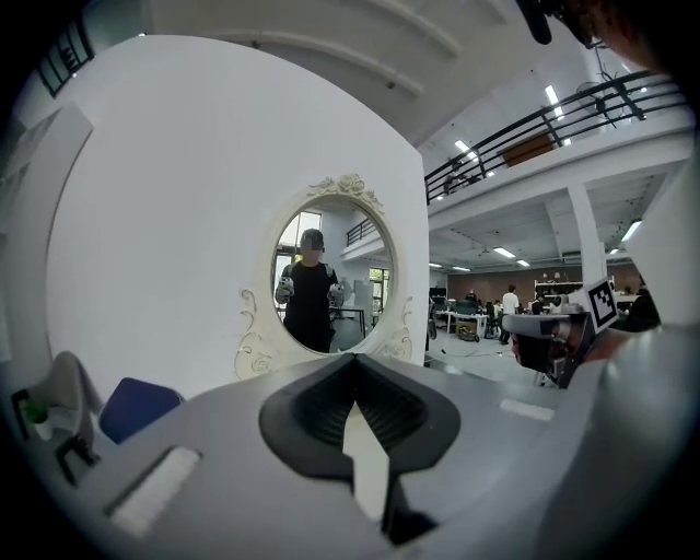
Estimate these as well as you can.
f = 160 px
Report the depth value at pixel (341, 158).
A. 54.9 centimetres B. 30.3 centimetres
A
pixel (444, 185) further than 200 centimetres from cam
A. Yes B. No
A
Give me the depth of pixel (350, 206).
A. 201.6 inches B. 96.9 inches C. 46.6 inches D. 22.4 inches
D
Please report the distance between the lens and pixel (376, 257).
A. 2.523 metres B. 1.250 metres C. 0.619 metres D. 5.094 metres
C
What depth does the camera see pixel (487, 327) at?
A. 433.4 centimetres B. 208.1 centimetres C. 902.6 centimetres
A
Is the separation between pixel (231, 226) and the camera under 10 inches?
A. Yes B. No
B
